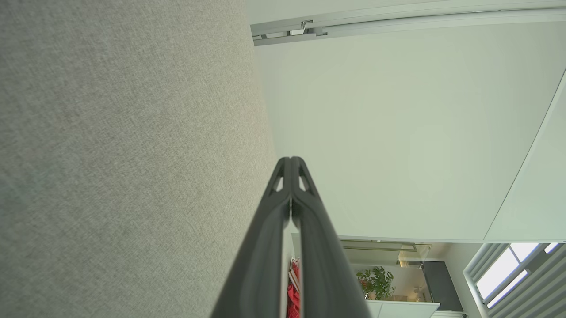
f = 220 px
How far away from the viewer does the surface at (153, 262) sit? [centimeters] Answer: approximately 15.2cm
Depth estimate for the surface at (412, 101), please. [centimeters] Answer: approximately 69.2cm
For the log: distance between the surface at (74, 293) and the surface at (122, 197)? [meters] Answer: approximately 0.056m
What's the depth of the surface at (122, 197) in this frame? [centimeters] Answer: approximately 13.0cm
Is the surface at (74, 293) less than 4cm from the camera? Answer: no
